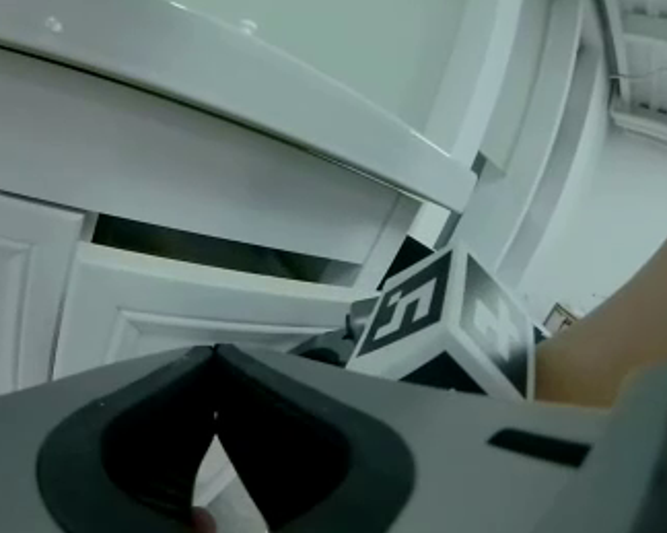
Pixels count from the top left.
is the camera less than 430 mm away from the spot at (359, 194)
Return JSON. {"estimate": true}
I want the one farther from the camera, the spot at (332, 114) or the spot at (344, 5). Return JSON. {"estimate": "spot at (344, 5)"}
What is the depth value of the spot at (151, 108), in millimetres? Return JSON. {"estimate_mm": 152}
Taking the spot at (330, 219) as the closer one, how much farther is the spot at (291, 9), in millimetres? Return JSON. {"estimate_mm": 375}
